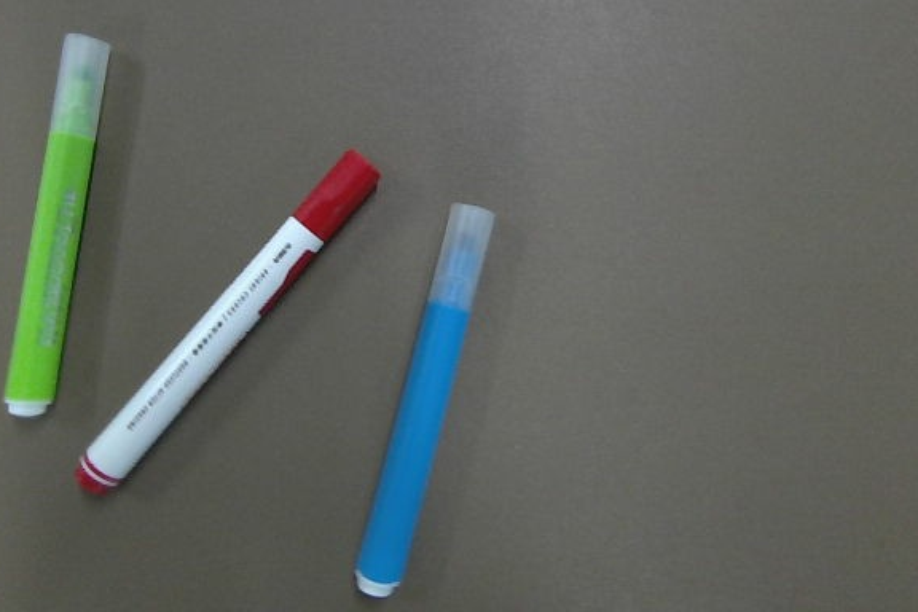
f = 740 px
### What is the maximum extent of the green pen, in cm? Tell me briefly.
Around 13.3 cm, longest side.

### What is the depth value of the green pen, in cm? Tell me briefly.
The depth is 24.9 cm.

